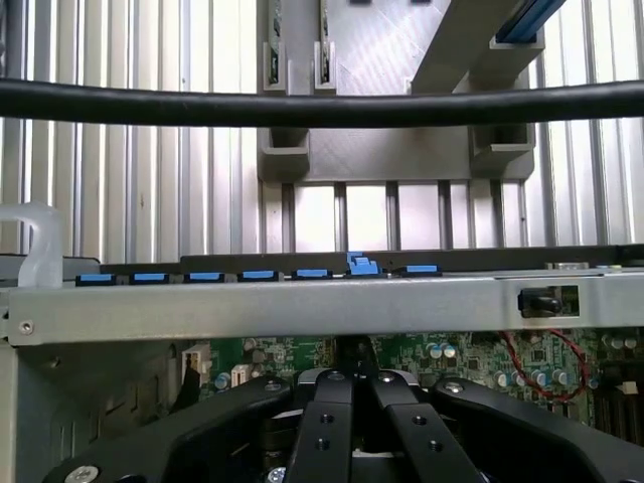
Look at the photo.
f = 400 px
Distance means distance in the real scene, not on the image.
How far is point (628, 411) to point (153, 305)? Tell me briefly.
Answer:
My estimate is 312 millimetres.
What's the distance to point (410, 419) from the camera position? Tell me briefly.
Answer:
Looks like 89 millimetres.
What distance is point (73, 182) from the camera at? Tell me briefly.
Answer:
Around 296 millimetres.
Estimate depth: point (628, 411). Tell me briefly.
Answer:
About 266 millimetres from the camera.
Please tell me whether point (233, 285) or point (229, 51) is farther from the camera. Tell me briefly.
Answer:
Point (229, 51) is the more distant one.
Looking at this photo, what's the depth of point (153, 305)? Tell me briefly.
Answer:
The camera is 123 millimetres from point (153, 305).
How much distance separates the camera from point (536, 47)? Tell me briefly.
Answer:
Somewhere near 262 millimetres.
